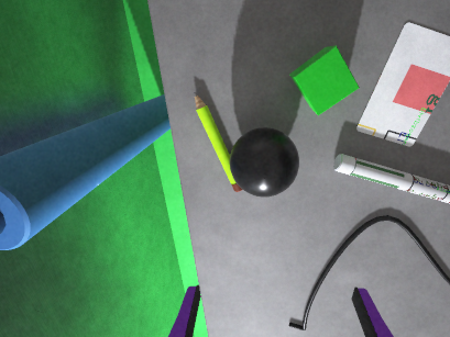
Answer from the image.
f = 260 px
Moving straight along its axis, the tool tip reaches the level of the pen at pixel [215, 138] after 14.2 cm.
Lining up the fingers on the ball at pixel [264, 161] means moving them 0.2 cm left and 1.3 cm up.
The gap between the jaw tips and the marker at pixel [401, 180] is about 17.9 cm.
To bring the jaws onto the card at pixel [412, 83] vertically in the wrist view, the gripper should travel 5.8 cm up.
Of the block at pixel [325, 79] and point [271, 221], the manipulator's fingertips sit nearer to the block at pixel [325, 79].
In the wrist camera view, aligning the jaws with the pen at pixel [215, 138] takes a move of 4.3 cm left and 1.3 cm up.
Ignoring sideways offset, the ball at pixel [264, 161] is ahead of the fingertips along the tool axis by 9.7 cm.
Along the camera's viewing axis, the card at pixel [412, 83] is 21.2 cm out.
